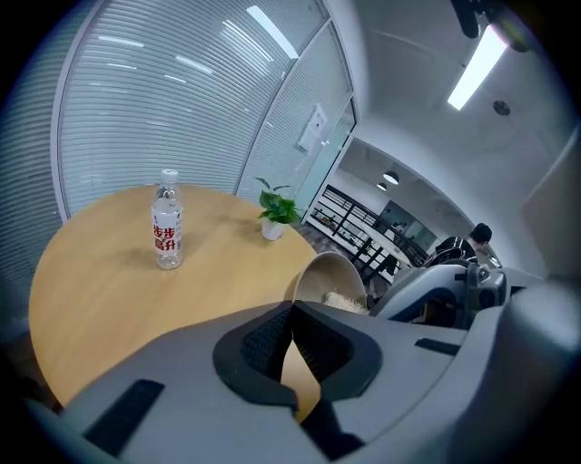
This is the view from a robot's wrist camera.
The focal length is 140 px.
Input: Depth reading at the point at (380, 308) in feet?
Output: Approximately 0.3 ft
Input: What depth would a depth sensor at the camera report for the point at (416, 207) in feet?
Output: Approximately 10.6 ft
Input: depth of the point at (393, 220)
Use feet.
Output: Approximately 12.3 ft
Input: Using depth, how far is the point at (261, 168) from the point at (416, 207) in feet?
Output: Approximately 15.0 ft
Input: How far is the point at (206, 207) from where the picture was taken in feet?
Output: Approximately 1.8 ft
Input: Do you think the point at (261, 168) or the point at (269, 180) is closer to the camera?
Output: The point at (261, 168)
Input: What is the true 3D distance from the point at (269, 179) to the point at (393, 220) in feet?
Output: Approximately 14.0 ft
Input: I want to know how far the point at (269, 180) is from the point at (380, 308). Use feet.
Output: Approximately 4.5 ft
